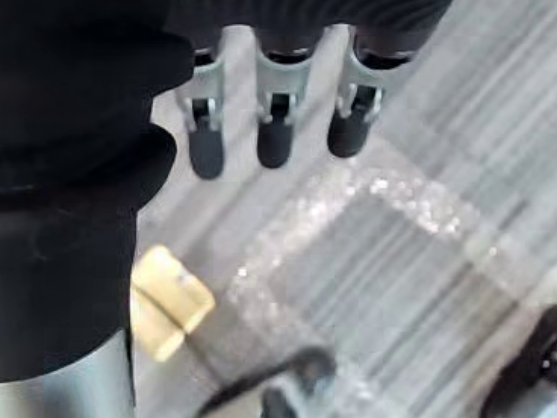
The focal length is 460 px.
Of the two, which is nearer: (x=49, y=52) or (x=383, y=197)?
(x=49, y=52)

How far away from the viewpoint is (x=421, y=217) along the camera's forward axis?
585 mm

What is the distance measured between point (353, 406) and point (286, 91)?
0.486 m

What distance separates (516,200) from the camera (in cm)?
57.9

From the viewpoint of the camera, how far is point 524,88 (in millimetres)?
596

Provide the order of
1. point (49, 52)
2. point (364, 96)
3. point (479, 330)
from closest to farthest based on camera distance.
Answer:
1. point (49, 52)
2. point (364, 96)
3. point (479, 330)

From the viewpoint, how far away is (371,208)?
23.28 inches

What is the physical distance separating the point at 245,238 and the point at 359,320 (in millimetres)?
177

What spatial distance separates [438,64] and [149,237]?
1.453 feet

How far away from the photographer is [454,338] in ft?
1.843

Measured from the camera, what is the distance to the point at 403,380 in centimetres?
55.4

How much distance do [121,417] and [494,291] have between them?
537 millimetres

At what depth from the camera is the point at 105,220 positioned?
6.3 cm

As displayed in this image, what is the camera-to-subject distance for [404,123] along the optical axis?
1.977ft

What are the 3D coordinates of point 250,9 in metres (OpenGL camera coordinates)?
(-0.005, 0.035, -0.082)

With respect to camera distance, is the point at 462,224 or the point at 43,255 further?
the point at 462,224

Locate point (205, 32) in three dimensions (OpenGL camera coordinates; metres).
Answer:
(-0.014, 0.034, -0.091)

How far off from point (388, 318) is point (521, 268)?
0.175 meters

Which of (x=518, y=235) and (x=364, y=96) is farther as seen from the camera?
(x=518, y=235)

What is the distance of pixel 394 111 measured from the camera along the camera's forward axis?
606 mm

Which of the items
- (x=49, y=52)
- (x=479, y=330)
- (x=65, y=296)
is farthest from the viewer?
(x=479, y=330)

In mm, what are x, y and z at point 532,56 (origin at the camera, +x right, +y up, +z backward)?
(326, 195, -600)

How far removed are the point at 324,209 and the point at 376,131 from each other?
4.87 inches
